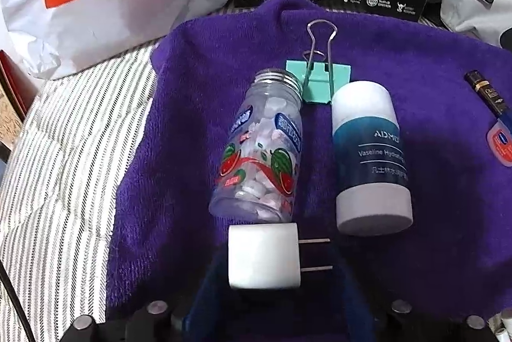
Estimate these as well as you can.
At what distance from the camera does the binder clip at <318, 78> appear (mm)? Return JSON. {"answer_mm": 156}
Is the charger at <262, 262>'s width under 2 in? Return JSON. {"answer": true}
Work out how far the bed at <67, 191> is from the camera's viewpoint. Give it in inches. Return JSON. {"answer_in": 5.6}
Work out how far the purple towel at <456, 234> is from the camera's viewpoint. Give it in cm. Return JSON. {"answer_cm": 13.0}
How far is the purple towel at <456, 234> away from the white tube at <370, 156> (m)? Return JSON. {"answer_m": 0.080}
